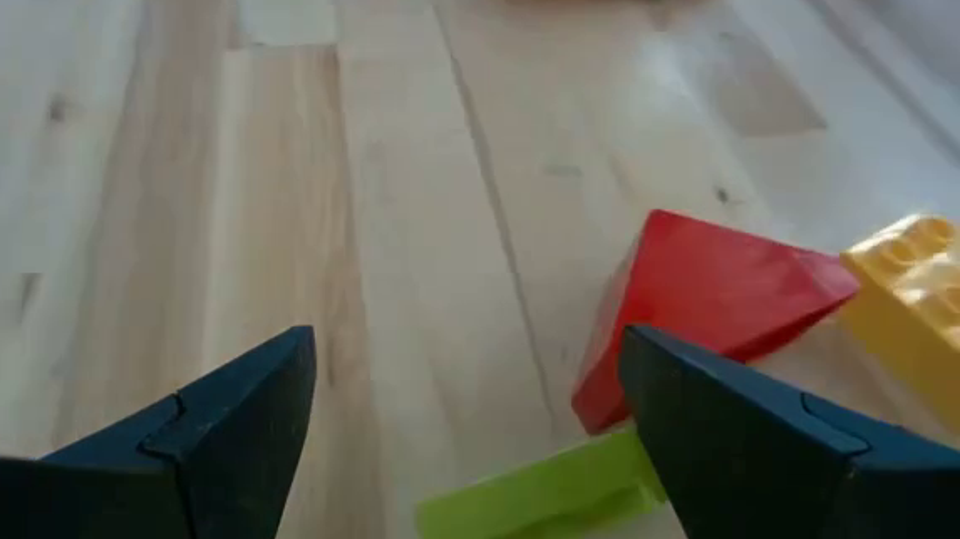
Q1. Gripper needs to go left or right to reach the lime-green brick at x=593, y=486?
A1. Looks like right.

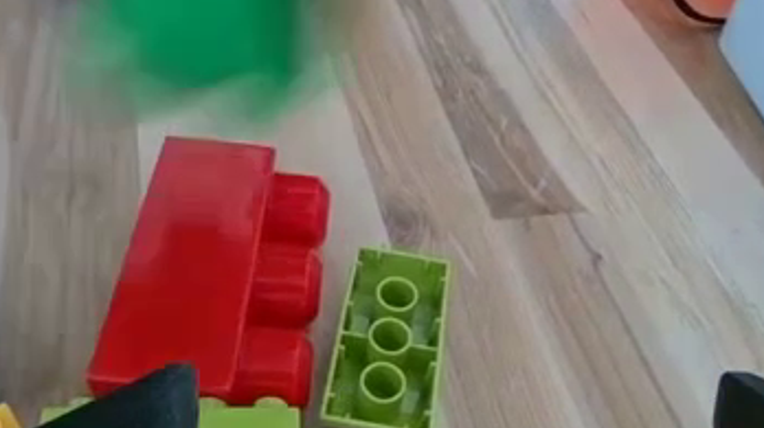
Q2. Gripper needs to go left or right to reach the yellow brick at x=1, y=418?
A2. Looks like left.

